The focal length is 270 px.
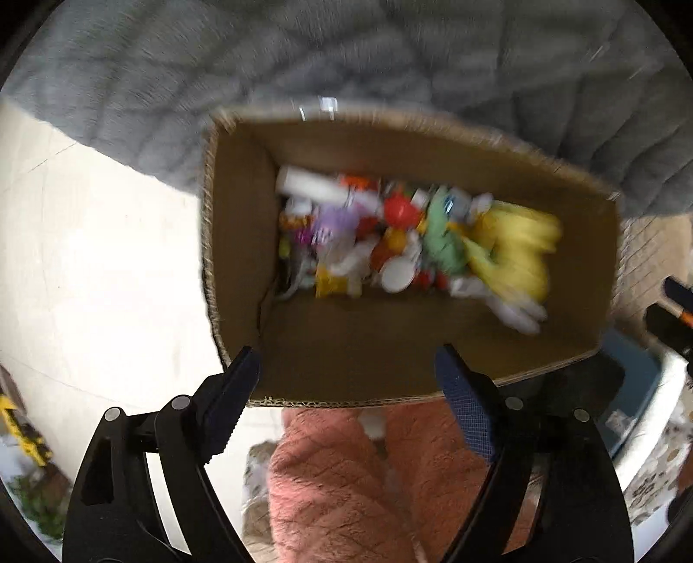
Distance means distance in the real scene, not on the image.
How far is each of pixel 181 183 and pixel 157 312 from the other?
1.233ft

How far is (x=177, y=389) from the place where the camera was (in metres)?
0.535

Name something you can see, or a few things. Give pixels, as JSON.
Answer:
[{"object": "collected trash", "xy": [390, 243]}, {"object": "cardboard box", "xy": [242, 243]}, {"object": "pink fleece garment", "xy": [347, 485]}, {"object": "grey quilted bed cover", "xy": [390, 56]}]

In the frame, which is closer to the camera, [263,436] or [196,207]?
[196,207]

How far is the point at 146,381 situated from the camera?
0.522 m

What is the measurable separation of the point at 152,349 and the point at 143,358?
5.2cm

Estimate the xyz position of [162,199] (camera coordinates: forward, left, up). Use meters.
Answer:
(0.443, 0.391, 0.171)

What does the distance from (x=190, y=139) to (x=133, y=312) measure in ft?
1.749

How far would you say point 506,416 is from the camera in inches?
2.44

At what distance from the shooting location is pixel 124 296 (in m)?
0.473

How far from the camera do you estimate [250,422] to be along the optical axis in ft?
1.873

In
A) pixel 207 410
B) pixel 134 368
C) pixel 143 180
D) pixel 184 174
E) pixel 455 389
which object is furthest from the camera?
pixel 134 368

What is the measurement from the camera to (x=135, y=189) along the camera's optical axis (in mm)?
427

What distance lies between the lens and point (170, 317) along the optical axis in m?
0.498

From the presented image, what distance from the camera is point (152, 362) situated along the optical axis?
51.4 centimetres

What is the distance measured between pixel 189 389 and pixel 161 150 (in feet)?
1.917

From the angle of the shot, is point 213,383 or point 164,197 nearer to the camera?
point 213,383

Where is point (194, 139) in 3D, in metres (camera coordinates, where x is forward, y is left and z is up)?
(0.171, 0.127, 0.117)
